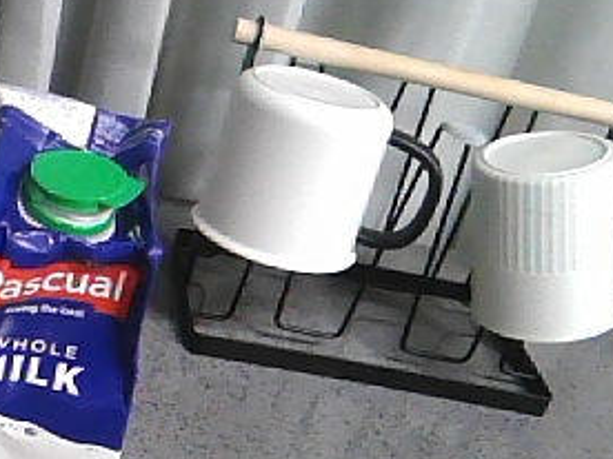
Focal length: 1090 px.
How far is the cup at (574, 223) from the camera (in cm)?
60.0
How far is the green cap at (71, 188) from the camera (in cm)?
33.6
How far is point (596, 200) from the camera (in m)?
0.573
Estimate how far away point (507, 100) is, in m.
0.625
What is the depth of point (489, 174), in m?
0.592
